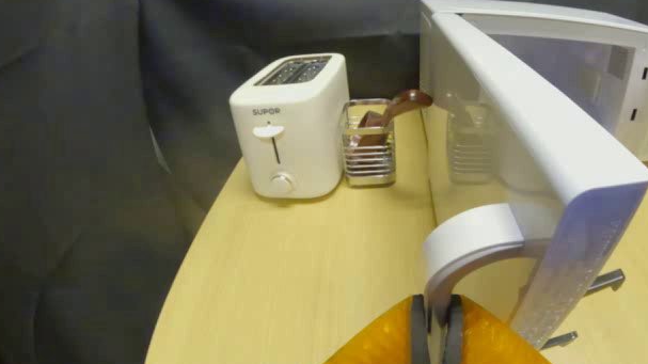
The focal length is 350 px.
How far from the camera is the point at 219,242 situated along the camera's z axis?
0.45 metres

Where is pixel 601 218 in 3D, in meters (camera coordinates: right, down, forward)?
(0.076, 0.014, 0.072)

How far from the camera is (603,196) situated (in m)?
0.07

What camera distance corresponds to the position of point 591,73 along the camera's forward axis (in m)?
0.45

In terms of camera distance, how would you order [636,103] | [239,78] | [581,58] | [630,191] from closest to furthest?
1. [630,191]
2. [636,103]
3. [581,58]
4. [239,78]

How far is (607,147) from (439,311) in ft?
0.31

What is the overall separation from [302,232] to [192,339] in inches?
8.49

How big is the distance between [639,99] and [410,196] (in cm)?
42.6

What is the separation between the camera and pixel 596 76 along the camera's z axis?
44.2cm

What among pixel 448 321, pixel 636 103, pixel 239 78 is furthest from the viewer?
pixel 239 78

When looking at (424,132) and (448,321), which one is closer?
(448,321)

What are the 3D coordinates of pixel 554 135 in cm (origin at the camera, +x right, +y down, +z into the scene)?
(7.2, -1.6, 8.9)

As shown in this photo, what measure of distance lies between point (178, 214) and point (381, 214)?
2.178 feet

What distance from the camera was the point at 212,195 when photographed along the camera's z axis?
951mm

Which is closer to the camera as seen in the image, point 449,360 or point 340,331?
point 449,360

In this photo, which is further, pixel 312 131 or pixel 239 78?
pixel 239 78

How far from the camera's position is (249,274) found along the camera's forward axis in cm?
39.4

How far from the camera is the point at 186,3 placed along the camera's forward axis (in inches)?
24.50

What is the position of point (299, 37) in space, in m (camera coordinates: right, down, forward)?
(-0.070, -0.339, 0.670)

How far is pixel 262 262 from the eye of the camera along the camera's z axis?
1.346 ft

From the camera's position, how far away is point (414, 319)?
120 mm

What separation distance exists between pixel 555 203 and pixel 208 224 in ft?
1.56

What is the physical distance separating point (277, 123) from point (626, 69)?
1.767 ft
